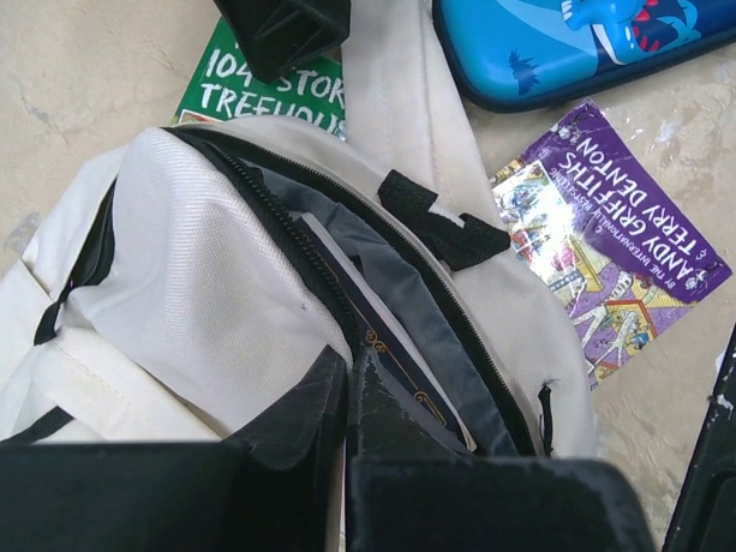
**Which is nearest the camera out of the spot at (396, 543) and the spot at (632, 189)?**
The spot at (396, 543).

**Estimate, in the real 3D scene, the distance from the spot at (396, 543) to the spot at (632, 256).**
About 27.5 cm.

**In this picture, how far from the camera is the spot at (368, 103)?**
About 26.4 cm.

**Tell me the distance between the camera and the spot at (632, 256).**
About 26.0 cm.

